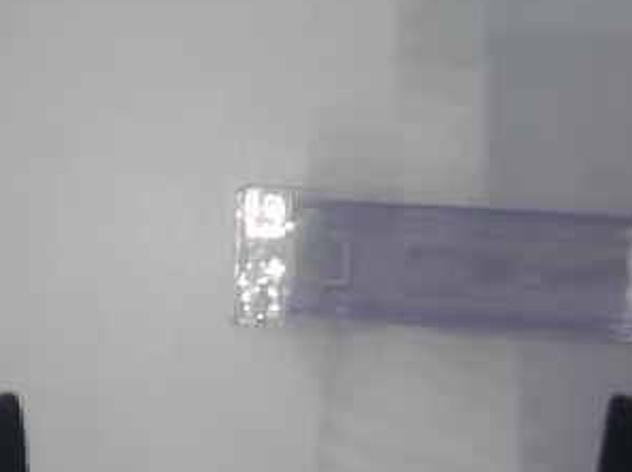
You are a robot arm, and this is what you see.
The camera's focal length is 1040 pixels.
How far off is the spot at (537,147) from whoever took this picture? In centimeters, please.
28.8 centimeters

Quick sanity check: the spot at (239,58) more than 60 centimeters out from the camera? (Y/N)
N

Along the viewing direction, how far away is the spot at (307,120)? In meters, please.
0.290 meters

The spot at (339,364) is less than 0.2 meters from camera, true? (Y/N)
N

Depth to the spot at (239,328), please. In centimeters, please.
29.8 centimeters

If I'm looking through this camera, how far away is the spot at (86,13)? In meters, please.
0.290 meters

